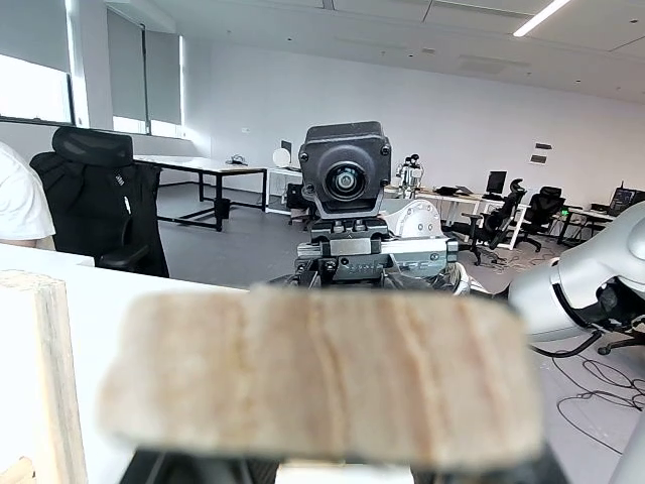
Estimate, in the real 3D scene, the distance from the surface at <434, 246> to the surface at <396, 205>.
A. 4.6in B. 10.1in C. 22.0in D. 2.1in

A

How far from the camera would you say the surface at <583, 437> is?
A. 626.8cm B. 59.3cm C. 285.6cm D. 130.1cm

D

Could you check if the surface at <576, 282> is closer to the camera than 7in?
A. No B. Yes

A

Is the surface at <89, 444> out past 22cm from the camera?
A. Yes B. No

A

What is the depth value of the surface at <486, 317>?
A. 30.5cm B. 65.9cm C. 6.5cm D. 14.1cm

C

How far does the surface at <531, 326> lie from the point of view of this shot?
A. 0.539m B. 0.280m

B

